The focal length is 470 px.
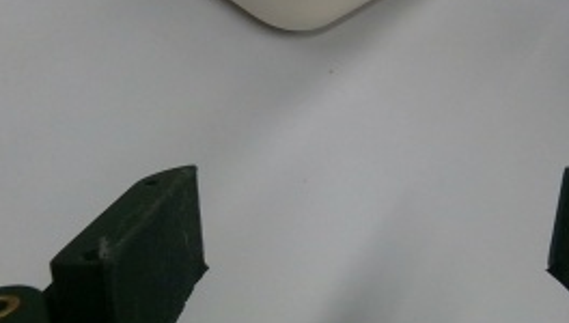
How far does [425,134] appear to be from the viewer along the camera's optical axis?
232 mm

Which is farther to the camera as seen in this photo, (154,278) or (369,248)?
(369,248)

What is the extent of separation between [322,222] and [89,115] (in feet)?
0.356

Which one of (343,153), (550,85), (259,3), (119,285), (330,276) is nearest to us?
(119,285)

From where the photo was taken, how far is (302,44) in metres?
0.257

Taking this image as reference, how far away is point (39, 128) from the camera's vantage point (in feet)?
0.657

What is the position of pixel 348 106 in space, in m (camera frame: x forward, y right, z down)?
(0.235, 0.033, -0.028)

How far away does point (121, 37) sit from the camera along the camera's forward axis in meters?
0.238

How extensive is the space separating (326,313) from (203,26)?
16.1 cm

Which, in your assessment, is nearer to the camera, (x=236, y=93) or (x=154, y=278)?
(x=154, y=278)

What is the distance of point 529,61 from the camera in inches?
11.14

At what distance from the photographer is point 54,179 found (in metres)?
0.188

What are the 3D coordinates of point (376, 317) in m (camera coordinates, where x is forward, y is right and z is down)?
(0.173, 0.035, 0.059)

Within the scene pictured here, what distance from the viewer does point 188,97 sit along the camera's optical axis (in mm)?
222

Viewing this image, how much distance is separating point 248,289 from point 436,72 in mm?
166

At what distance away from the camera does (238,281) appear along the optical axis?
17.4 centimetres

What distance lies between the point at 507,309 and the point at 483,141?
3.56 inches

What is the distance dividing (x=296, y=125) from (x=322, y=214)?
0.048 metres

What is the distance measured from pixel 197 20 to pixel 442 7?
16.1 cm

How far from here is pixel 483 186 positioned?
21.8cm

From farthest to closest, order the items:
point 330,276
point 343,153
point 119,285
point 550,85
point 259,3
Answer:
point 550,85
point 259,3
point 343,153
point 330,276
point 119,285

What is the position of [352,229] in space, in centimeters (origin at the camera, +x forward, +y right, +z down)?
(19.4, 2.9, 2.8)

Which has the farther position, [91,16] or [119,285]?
[91,16]
